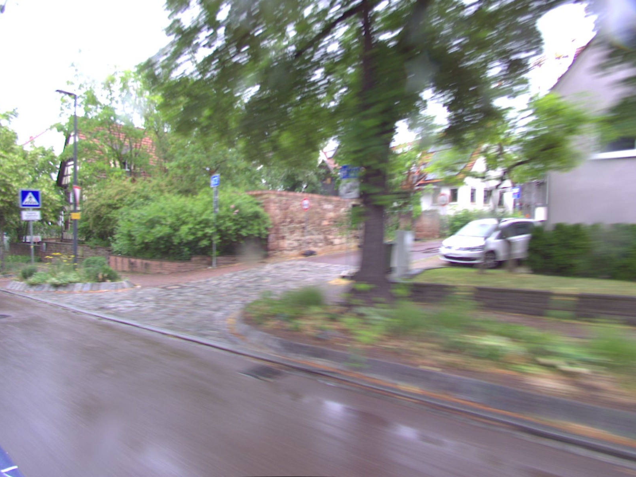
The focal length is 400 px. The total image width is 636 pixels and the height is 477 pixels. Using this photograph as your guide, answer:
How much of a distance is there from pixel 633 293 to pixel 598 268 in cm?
417

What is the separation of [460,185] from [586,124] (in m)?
4.71

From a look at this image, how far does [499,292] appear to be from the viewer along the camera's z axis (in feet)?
25.0

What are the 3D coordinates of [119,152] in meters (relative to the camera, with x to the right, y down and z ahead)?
(-12.76, -5.39, 24.63)

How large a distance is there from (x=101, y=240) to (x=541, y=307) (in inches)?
973

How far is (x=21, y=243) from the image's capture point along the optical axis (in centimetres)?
3204

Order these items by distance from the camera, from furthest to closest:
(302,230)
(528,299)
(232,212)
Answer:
(302,230), (232,212), (528,299)

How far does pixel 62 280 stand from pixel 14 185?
6318 millimetres

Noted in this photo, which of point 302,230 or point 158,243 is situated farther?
point 302,230

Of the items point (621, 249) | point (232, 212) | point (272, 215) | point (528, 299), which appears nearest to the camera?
point (528, 299)

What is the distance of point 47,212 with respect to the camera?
56.3ft

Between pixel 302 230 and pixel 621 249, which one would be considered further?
pixel 302 230

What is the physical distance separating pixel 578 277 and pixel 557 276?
1.55 ft

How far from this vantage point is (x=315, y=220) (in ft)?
66.6

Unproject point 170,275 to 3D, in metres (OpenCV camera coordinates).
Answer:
(-5.83, 1.43, 15.31)

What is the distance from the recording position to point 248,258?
1789 centimetres

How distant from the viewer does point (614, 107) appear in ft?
17.1

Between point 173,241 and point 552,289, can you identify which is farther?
point 173,241

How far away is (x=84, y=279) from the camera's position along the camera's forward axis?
1212 centimetres

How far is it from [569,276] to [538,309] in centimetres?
420

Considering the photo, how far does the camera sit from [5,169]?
15.5m

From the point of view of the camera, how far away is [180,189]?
20.4m

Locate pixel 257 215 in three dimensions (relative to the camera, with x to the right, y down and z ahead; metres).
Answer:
(-2.76, -1.00, 17.72)
